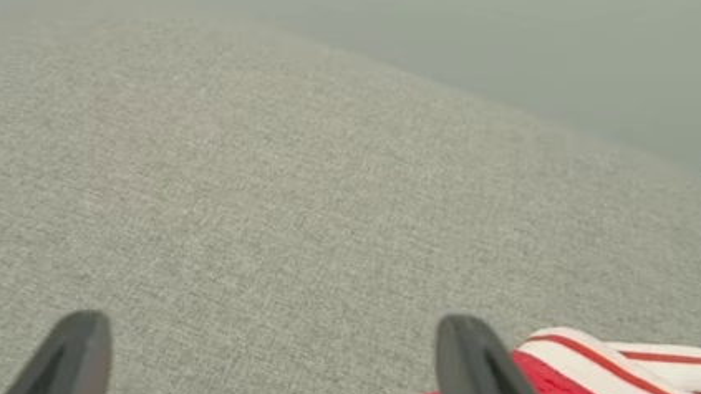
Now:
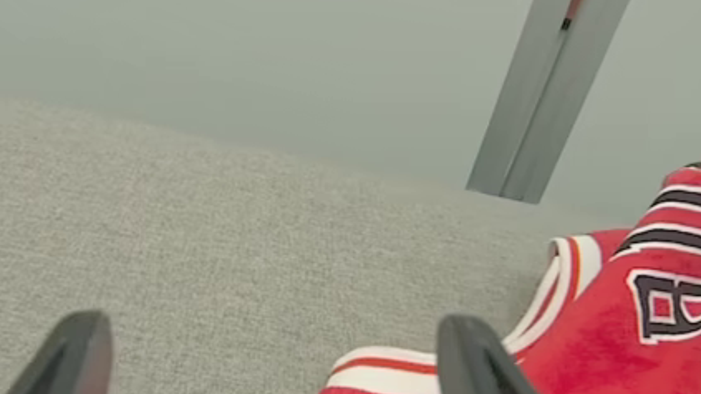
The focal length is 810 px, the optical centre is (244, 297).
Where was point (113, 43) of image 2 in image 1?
out of view
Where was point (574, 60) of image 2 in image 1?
out of view
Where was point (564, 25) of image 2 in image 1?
out of view
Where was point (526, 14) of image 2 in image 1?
out of view
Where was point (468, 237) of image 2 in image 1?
out of view
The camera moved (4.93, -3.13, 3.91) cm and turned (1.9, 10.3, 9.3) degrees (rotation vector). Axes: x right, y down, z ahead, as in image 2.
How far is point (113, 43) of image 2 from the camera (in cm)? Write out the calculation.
In image 1: out of view, so can't triangulate
Depth ≈ 74.2 cm
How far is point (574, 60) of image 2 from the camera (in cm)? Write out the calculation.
In image 1: out of view, so can't triangulate
Depth ≈ 71.2 cm
